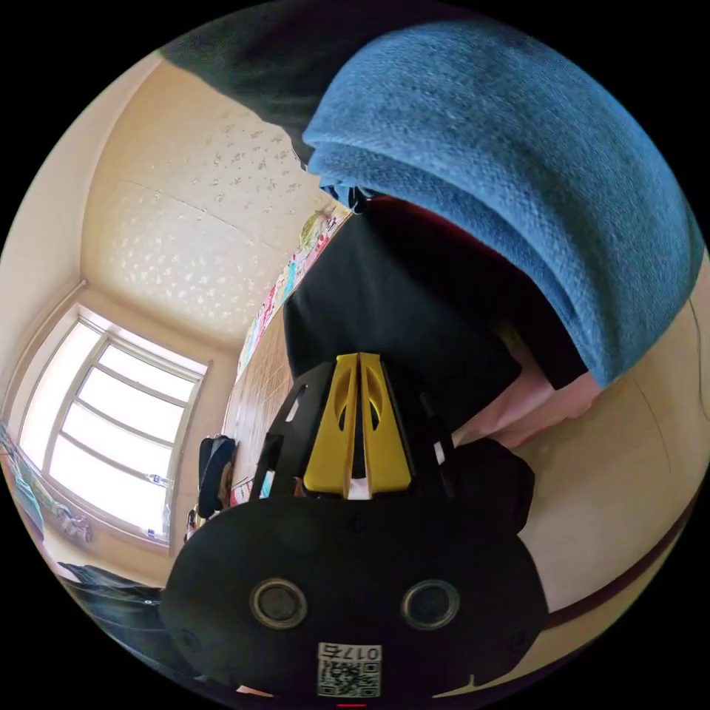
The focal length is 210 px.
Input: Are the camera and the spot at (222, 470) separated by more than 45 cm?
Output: Yes.
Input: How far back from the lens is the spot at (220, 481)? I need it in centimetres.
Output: Approximately 63.6 cm.
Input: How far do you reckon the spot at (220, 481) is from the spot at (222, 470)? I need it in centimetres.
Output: Approximately 4.6 cm.
